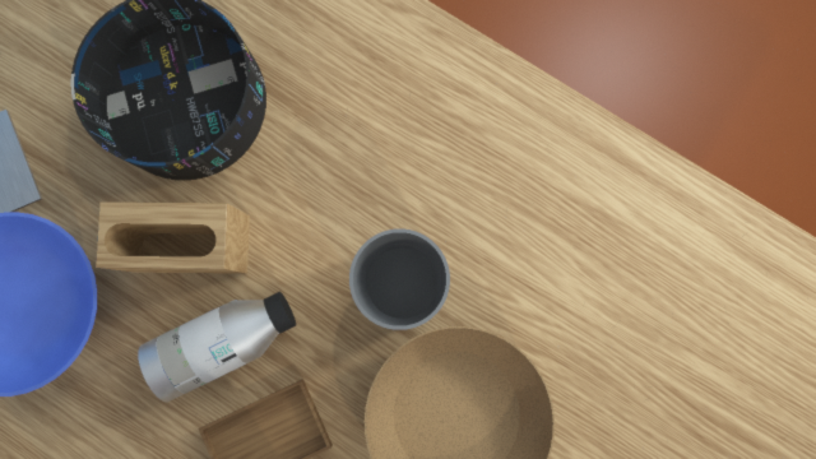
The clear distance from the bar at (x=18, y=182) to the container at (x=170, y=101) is 7.3cm.
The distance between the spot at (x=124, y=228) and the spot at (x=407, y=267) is 22.0cm.
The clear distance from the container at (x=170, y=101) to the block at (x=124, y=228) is 2.9cm.
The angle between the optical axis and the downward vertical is 7°.
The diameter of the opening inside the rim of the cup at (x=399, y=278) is 6.5cm.
